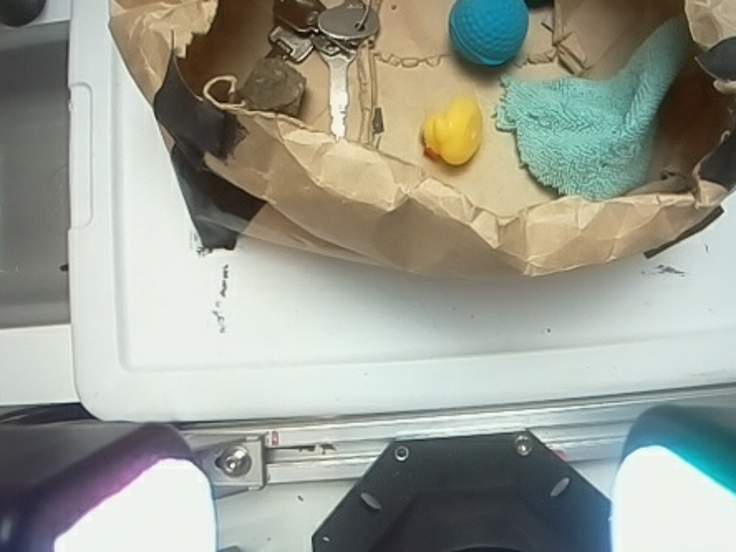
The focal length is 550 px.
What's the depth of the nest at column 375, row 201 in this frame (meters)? 0.182m.
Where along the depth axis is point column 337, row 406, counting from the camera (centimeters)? 28.4cm.
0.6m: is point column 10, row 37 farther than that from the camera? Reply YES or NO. NO.
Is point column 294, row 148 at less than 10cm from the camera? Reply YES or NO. NO.
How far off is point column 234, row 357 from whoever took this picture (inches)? 11.4in.
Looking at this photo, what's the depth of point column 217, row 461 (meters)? 0.289m.
